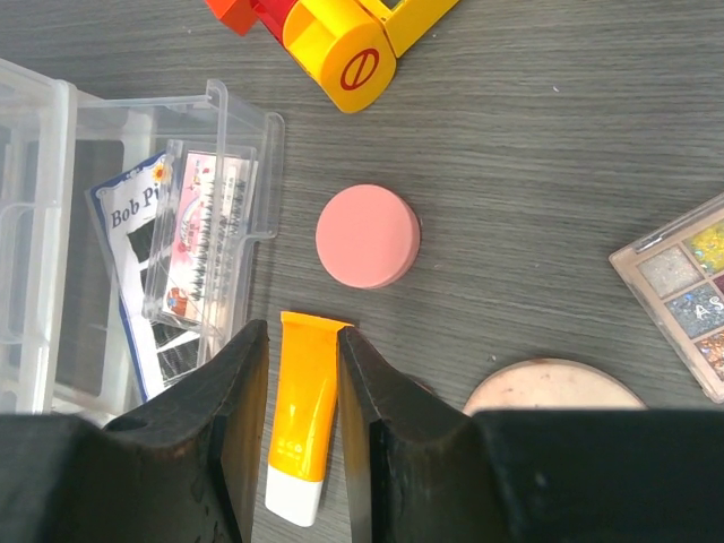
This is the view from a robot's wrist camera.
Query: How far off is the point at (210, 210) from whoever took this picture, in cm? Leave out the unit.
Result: 30.2
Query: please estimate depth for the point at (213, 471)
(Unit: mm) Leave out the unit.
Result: 64
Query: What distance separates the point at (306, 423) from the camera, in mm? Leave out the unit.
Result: 271
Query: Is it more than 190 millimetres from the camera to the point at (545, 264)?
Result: Yes.
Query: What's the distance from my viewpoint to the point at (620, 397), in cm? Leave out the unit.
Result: 22.0
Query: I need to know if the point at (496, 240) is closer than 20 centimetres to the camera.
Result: No.
